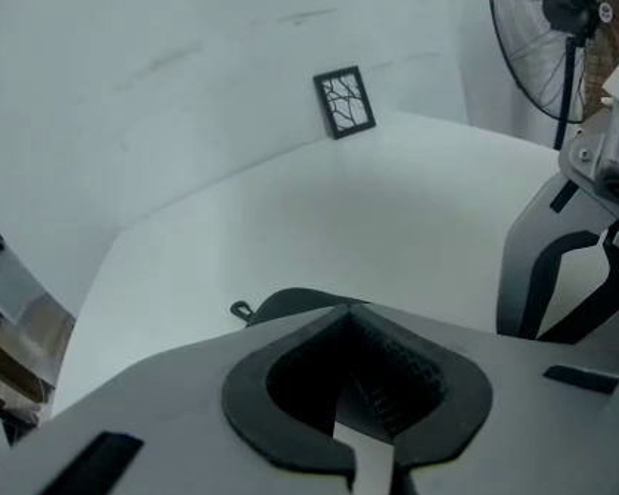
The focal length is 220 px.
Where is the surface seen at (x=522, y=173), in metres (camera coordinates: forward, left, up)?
(0.206, -0.283, 0.086)

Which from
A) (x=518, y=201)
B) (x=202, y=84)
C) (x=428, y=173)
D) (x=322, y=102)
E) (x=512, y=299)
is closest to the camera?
(x=512, y=299)

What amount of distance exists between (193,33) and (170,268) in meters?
0.42

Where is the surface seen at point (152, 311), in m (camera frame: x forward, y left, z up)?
(0.257, 0.193, -0.085)

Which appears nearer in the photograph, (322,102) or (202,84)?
(202,84)

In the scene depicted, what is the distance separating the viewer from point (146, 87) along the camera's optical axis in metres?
0.32

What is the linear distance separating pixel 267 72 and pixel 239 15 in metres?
0.13

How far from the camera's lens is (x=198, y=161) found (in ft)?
1.45

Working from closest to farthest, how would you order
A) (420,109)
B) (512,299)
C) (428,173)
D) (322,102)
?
(512,299)
(428,173)
(322,102)
(420,109)

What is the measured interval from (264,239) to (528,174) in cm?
36.4

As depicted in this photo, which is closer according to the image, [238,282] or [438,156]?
[238,282]

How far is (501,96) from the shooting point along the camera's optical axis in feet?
1.76

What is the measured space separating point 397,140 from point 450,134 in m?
0.10

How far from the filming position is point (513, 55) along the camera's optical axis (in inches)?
11.39

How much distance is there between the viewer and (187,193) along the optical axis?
47.5 centimetres

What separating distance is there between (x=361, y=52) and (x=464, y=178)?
399mm

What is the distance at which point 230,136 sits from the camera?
1.412ft

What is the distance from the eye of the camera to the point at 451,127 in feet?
1.13

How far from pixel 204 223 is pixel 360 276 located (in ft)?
0.93

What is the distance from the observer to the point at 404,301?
175mm

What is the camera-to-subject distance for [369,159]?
1.148 feet

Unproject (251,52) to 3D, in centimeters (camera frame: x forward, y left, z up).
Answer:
(33.6, 13.2, 37.7)

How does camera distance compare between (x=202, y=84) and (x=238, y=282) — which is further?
(x=202, y=84)
